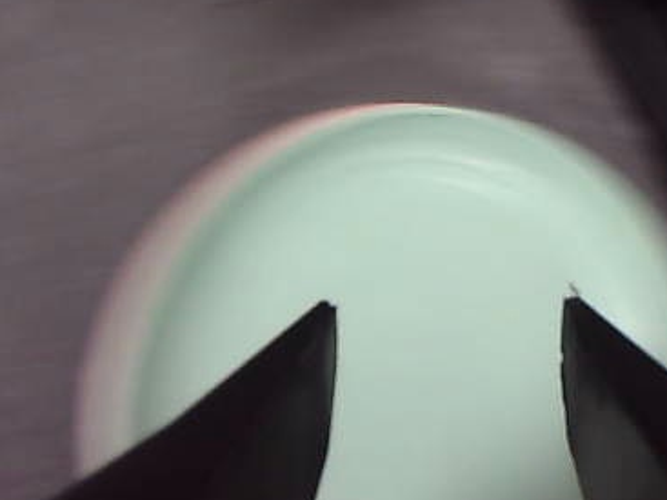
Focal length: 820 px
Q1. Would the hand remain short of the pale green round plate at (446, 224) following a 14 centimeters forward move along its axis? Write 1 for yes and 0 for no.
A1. 1

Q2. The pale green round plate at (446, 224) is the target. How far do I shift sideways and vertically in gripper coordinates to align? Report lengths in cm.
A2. Go 0.1 centimeters left and 8.2 centimeters down.

